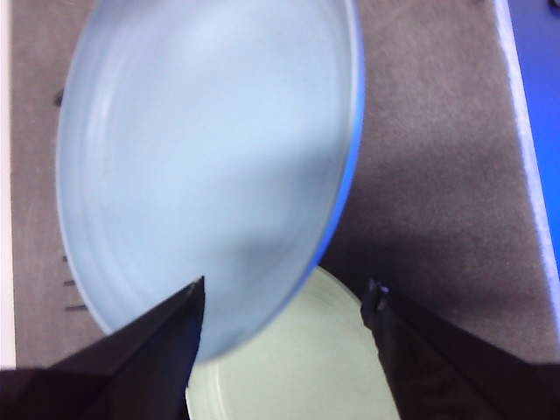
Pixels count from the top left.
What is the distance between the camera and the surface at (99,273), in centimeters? About 25.0 cm.
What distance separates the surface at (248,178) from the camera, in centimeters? About 22.1 cm.
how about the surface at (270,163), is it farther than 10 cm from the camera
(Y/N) Y.
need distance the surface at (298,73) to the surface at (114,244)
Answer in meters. About 0.156 m.
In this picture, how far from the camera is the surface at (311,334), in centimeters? About 28.7 cm.
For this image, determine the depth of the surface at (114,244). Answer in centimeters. About 25.4 cm.
